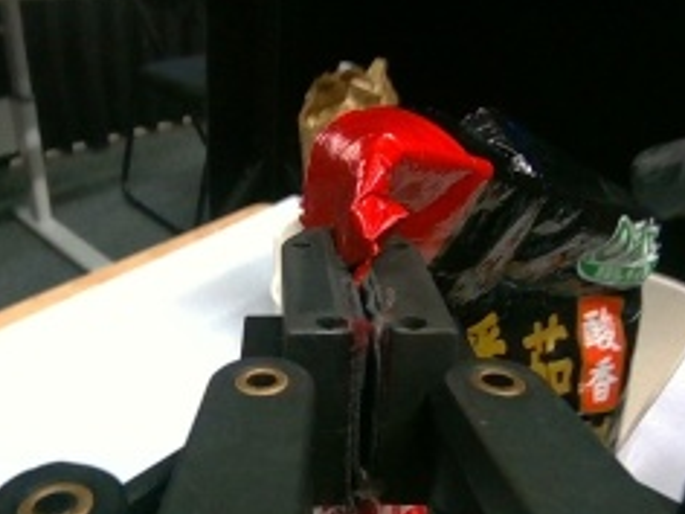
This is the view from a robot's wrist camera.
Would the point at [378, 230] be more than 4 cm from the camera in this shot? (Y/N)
Y
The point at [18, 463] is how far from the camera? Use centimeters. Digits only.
33.3
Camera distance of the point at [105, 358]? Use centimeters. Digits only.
41.7
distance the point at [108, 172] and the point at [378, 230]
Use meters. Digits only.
2.345
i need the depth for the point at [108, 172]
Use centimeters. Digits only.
225.5
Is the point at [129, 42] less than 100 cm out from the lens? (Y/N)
N
